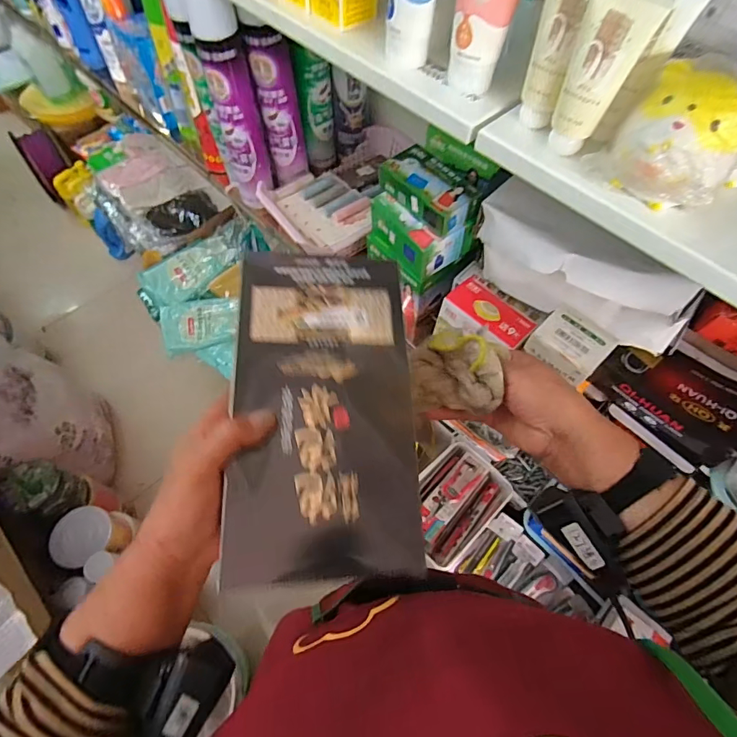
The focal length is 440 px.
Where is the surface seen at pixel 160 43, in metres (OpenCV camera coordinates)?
(-0.376, -0.585, 0.810)

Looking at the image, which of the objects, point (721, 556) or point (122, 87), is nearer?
point (721, 556)

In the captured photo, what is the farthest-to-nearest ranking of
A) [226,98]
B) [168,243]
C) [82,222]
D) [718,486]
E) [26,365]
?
[82,222] → [168,243] → [26,365] → [226,98] → [718,486]

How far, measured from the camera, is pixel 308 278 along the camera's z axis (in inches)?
14.13

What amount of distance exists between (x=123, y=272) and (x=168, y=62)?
123.5 cm

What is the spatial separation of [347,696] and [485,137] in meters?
0.429

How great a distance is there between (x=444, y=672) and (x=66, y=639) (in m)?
0.223

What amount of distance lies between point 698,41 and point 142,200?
1425mm

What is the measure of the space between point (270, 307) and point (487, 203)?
1.177 ft

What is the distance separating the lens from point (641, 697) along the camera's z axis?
20.9cm

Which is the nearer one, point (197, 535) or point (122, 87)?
point (197, 535)

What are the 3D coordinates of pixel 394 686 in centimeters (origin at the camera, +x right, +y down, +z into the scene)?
(1.3, 16.4, 22.3)

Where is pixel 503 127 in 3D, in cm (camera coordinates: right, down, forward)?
(12.0, -21.3, 39.5)

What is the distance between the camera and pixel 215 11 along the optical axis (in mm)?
604

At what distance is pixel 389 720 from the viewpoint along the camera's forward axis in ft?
0.672

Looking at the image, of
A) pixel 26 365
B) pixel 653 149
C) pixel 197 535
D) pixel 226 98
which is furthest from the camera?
pixel 26 365

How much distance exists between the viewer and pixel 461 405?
15.13 inches

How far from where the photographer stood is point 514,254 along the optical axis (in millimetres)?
551

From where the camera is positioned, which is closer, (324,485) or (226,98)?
(324,485)

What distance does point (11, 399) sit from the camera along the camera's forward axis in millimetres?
1054

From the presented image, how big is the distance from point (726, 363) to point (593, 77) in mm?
417

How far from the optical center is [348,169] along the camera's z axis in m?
0.867

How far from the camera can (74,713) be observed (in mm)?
242
